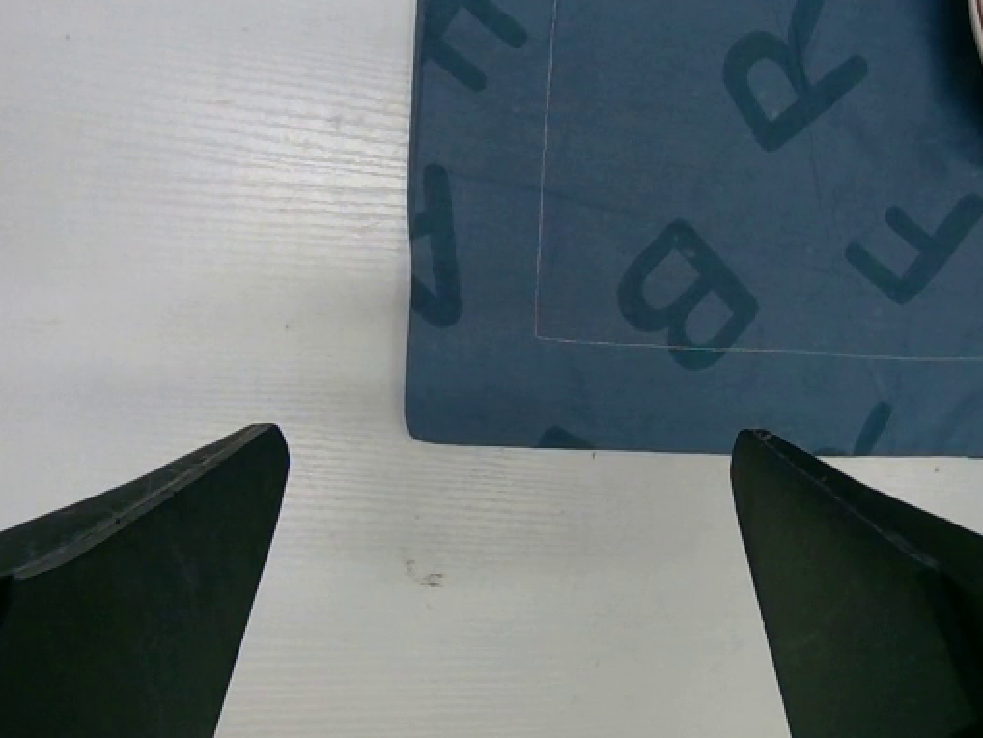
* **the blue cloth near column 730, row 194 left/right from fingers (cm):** right by 8
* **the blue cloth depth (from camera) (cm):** 31
